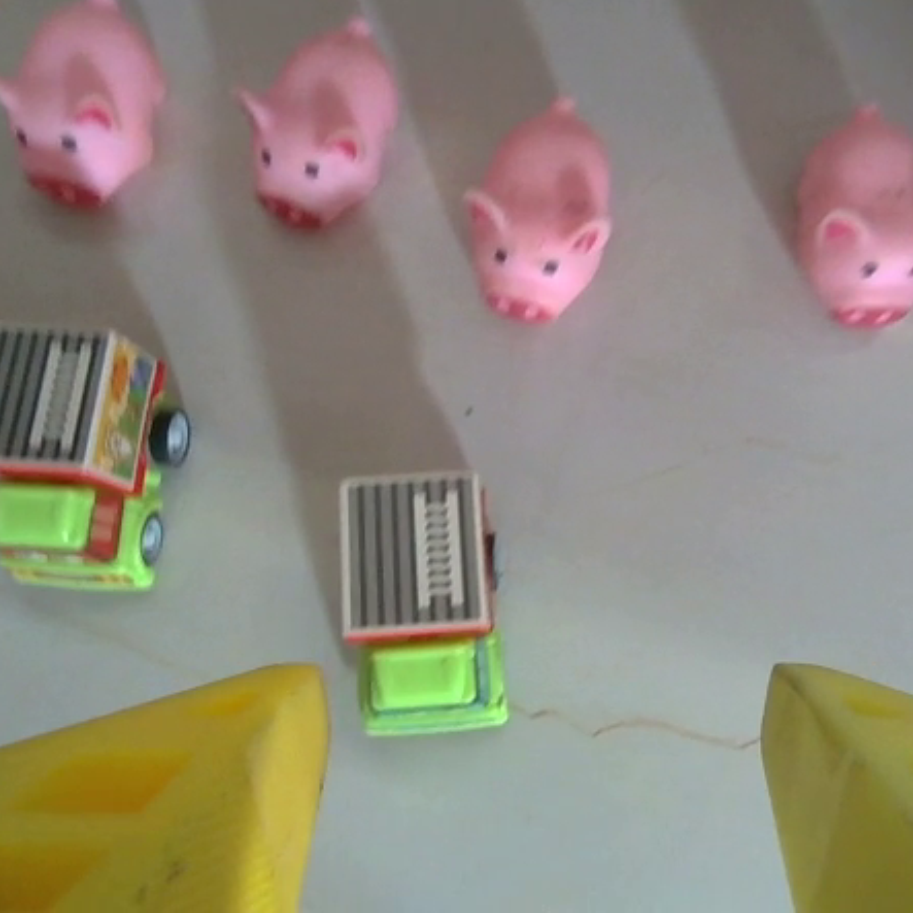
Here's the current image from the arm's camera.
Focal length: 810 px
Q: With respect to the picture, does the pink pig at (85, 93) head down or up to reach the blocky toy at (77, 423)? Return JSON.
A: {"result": "down"}
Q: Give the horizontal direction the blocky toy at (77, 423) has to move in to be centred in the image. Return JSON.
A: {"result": "right"}
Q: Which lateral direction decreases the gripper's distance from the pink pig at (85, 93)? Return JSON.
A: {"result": "left"}
